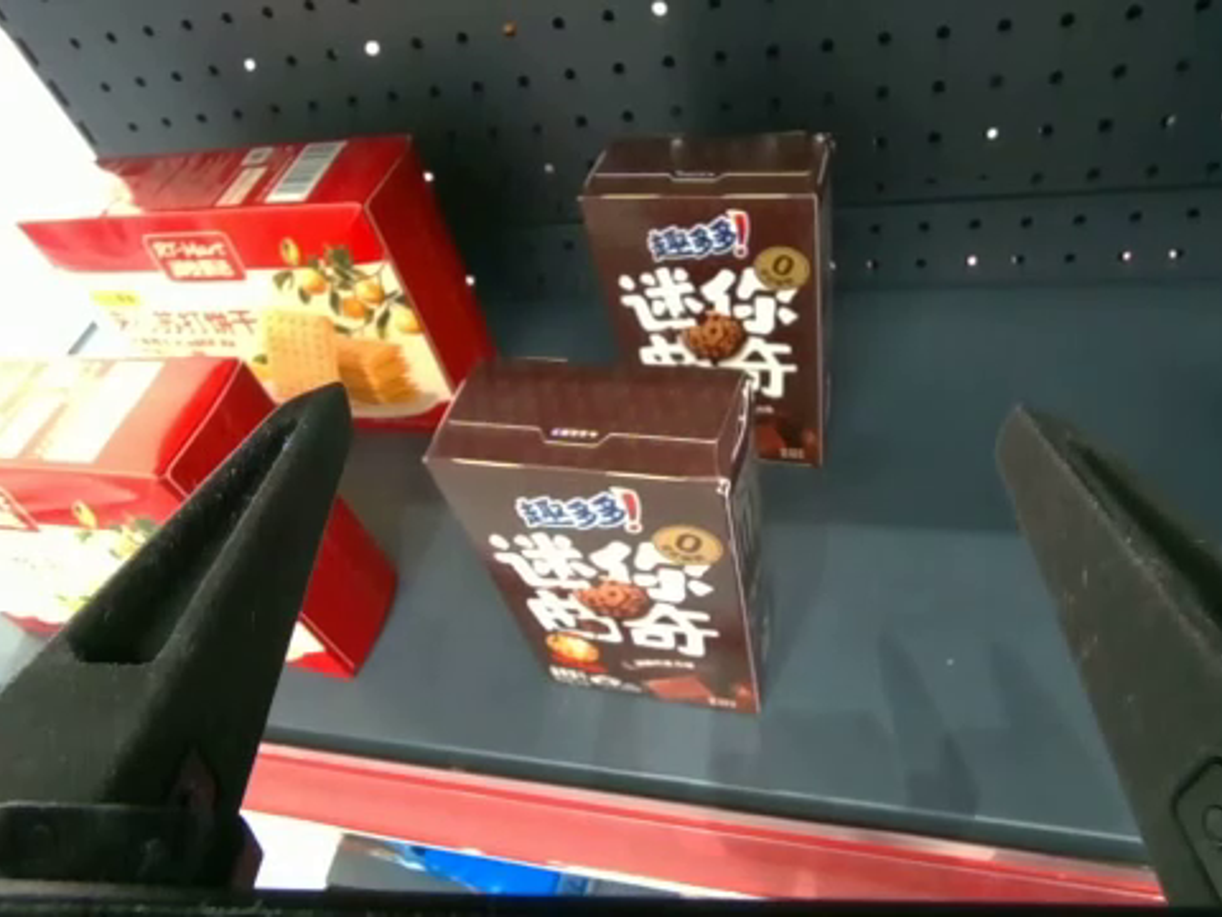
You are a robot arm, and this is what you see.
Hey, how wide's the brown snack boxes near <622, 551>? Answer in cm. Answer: 8.8 cm
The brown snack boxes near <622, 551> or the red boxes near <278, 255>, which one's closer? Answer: The brown snack boxes
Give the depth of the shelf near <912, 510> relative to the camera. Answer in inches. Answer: 14.9 in
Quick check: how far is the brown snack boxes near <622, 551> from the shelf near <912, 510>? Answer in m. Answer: 0.184 m
